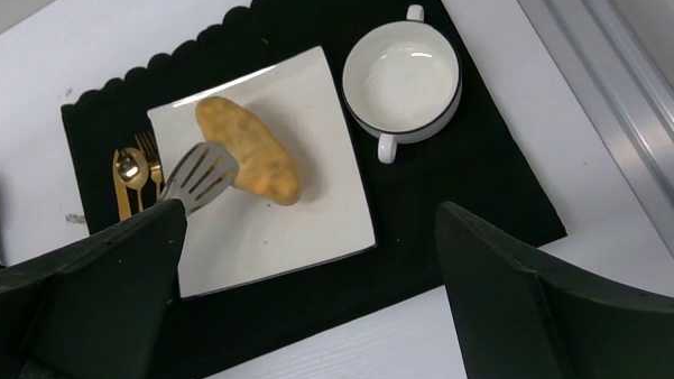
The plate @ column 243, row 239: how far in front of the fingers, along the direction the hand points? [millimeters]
141
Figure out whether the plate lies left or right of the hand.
left
